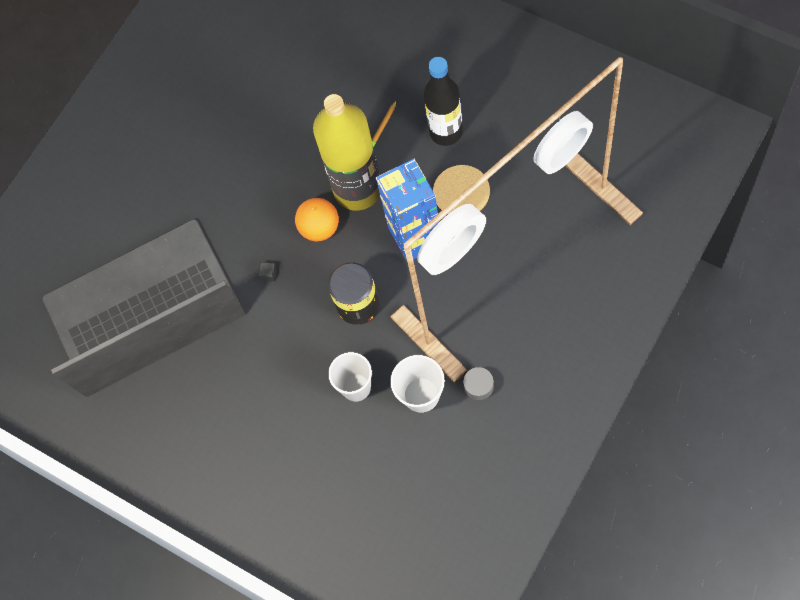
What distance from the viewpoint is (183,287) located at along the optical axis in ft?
7.431

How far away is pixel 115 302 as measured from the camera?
226.8cm

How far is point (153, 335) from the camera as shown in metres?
2.108

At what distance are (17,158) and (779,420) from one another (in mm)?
1907

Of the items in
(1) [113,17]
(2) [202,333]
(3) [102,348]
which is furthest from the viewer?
(1) [113,17]

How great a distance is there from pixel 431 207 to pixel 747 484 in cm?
110.9

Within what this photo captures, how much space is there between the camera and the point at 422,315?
205.1 centimetres

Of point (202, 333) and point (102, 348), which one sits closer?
point (102, 348)

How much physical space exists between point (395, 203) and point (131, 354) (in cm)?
50.1

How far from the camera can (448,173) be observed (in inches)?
90.72

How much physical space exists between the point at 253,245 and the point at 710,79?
853 mm

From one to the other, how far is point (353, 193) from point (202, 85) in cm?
40.2

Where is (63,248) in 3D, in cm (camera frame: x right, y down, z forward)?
(-60.0, -9.2, 232.6)

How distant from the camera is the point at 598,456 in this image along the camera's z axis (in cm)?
283.2

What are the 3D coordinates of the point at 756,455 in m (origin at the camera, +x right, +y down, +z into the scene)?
(0.766, 0.334, 2.802)

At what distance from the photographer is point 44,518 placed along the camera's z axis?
289.5 cm

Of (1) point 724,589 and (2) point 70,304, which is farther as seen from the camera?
(1) point 724,589

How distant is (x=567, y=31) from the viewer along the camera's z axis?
7.827 ft

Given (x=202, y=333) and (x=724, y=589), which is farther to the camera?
(x=724, y=589)

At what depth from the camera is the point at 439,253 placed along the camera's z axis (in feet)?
6.010

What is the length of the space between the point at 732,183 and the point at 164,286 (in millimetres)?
1000

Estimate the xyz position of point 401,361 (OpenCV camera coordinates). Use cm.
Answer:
(0.2, 9.9, 211.0)

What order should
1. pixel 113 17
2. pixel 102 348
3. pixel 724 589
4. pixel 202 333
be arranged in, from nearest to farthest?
pixel 102 348 < pixel 202 333 < pixel 724 589 < pixel 113 17
